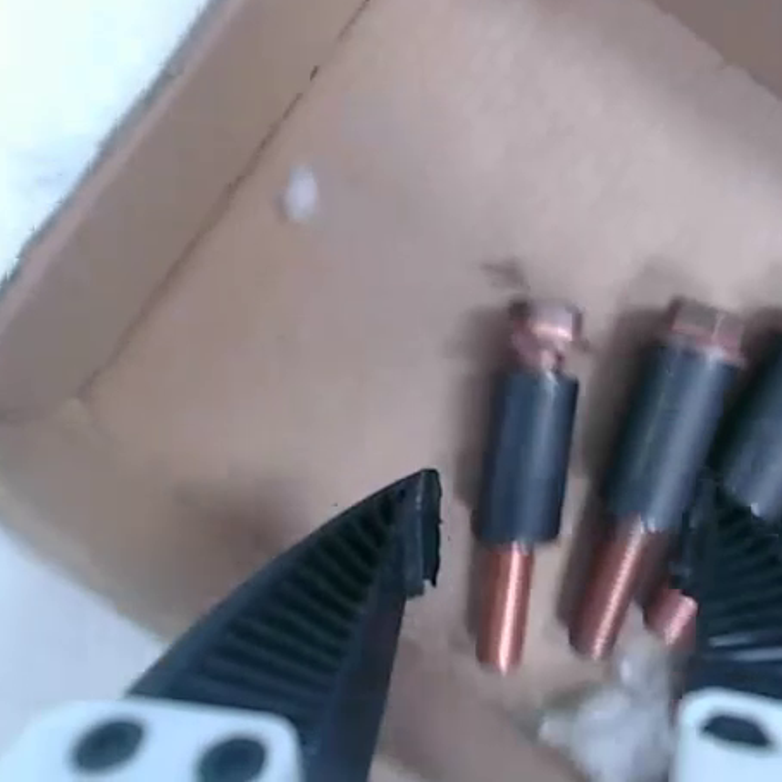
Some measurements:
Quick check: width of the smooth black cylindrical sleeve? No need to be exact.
2cm
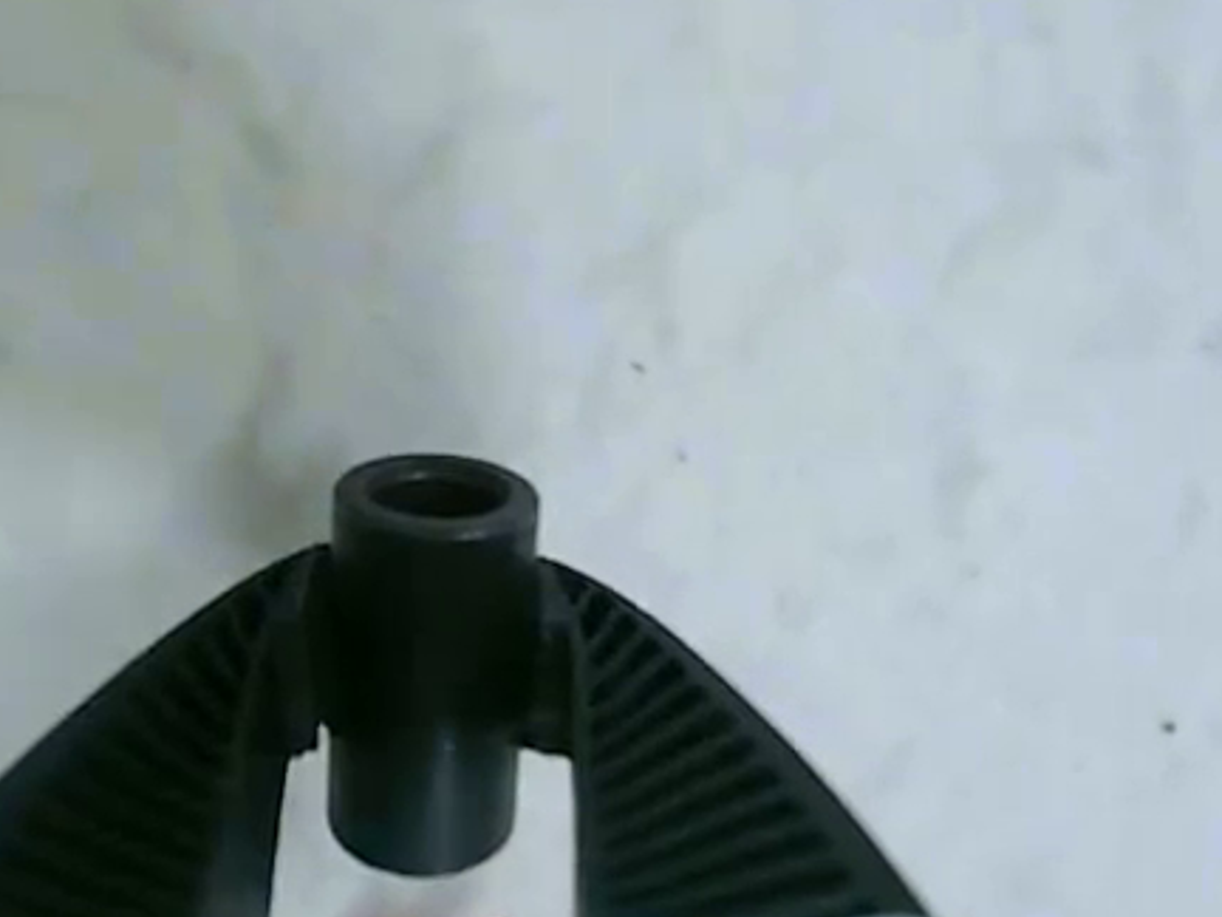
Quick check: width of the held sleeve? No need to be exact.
2cm
